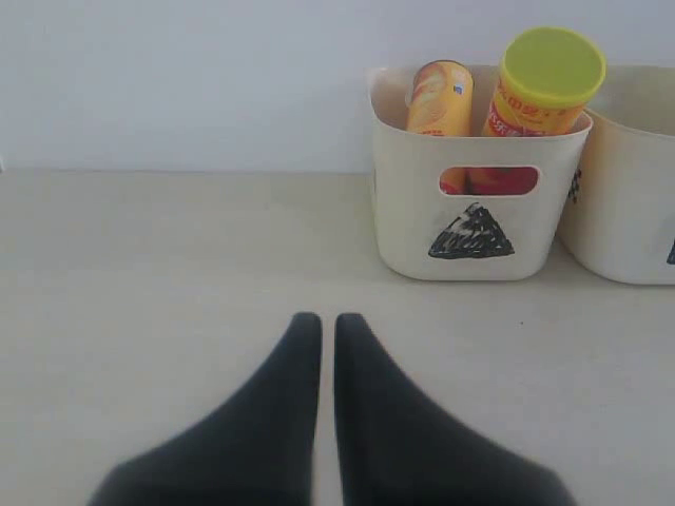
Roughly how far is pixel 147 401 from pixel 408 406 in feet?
1.089

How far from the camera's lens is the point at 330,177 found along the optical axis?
0.685m

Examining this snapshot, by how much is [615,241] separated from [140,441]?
41.0 centimetres

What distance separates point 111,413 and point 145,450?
43 mm

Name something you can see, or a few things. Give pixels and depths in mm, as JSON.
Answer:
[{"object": "triangle bin", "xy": [481, 179], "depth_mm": 451}]

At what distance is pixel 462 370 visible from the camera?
38.6 cm

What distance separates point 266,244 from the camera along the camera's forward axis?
53.9 cm

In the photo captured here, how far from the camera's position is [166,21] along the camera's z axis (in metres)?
0.598

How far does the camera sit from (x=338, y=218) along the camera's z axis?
58.6 centimetres

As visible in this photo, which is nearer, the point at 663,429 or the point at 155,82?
the point at 663,429

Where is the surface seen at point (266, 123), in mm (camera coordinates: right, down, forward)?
(-88, -135, 663)

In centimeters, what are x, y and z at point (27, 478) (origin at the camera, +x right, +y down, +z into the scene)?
(-18.3, 14.8, 31.2)

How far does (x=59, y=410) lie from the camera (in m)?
0.356

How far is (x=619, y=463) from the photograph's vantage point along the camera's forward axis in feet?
1.050

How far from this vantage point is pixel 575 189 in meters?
0.485

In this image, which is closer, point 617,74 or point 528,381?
point 528,381

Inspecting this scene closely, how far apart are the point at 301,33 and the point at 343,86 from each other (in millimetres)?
80

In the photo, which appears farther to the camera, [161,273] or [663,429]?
[161,273]
